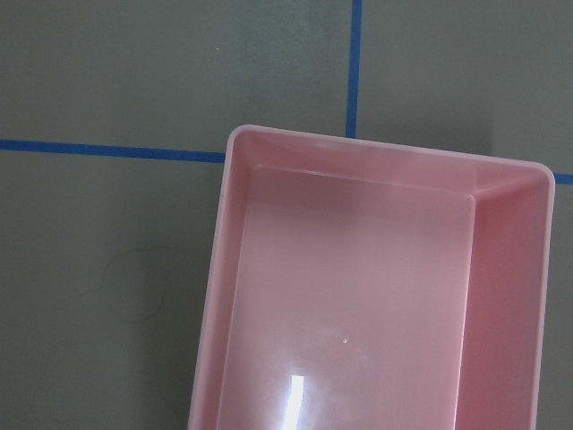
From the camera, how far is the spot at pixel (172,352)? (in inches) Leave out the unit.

15.5

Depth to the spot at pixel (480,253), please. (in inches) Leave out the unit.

15.3

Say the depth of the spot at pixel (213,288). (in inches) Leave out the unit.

11.8

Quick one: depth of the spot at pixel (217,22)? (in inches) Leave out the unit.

16.3

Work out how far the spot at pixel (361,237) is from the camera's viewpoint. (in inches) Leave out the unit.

15.8

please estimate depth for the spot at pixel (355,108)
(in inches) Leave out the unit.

16.2

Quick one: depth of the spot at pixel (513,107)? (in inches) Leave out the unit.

16.4

